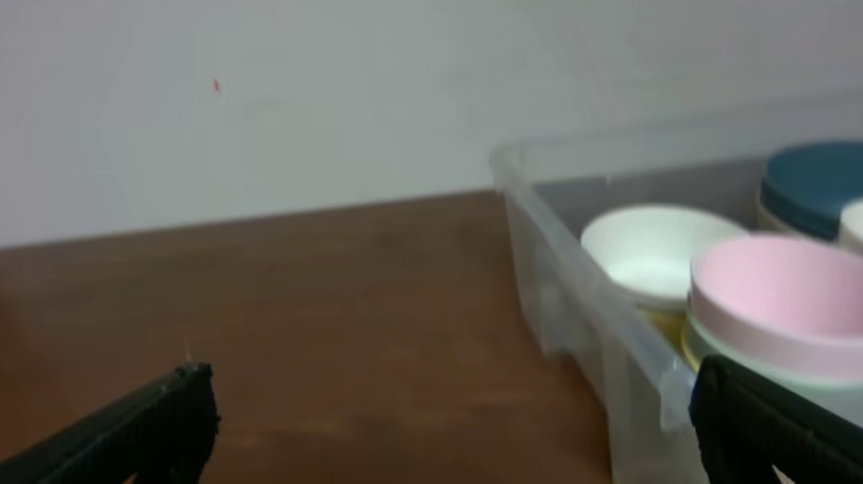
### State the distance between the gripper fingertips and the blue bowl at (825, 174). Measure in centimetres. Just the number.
40.1

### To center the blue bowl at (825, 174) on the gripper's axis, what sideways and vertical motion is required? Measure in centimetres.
28.6 right; 6.8 down

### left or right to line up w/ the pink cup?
right

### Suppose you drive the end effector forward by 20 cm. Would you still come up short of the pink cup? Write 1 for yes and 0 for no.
0

